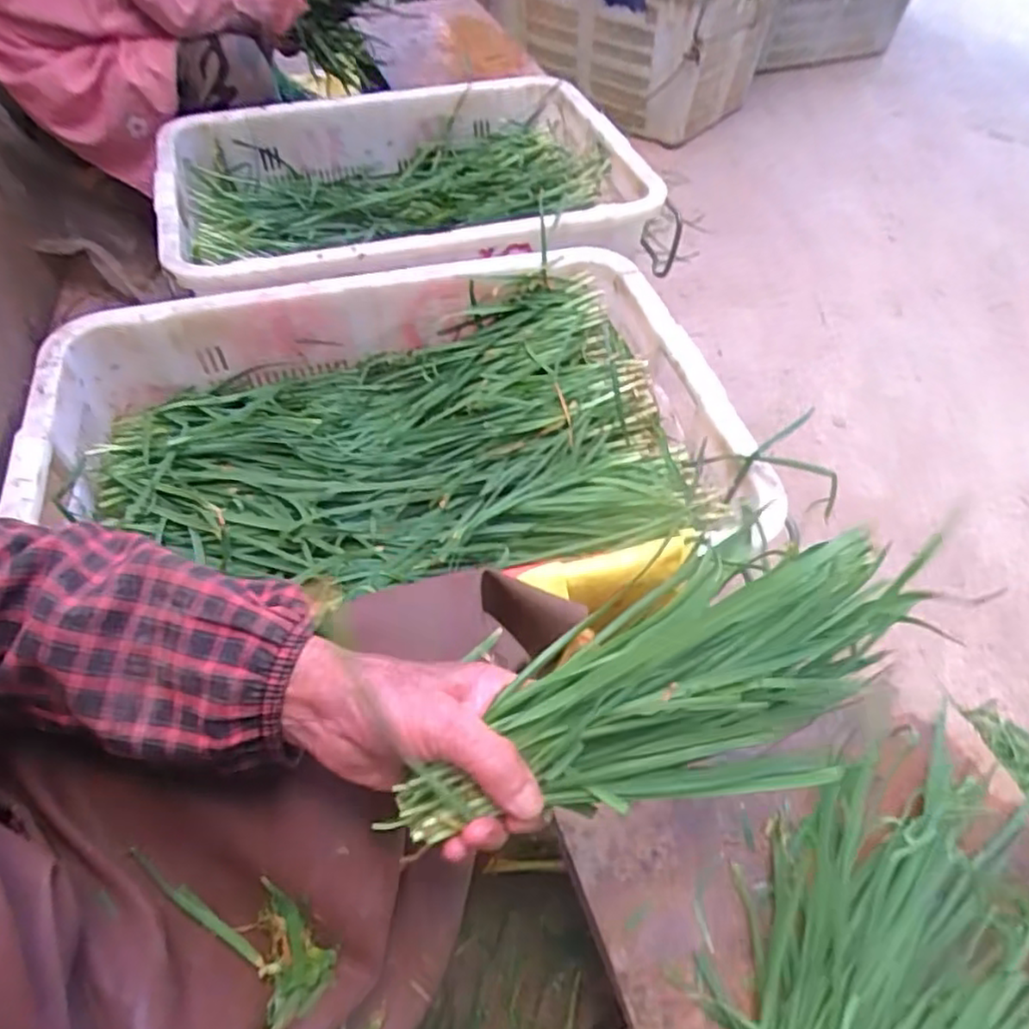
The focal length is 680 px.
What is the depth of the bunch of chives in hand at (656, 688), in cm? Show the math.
Opposite edges: (378, 827), (939, 538)
Actual size ≈ 32.5 cm
Size in the image = √((939 − 378)² + (827 − 538)²) = 631 px
Depth = focal length × actual size / size in the image = 680 × 32.5 / 631 = 35.0 cm
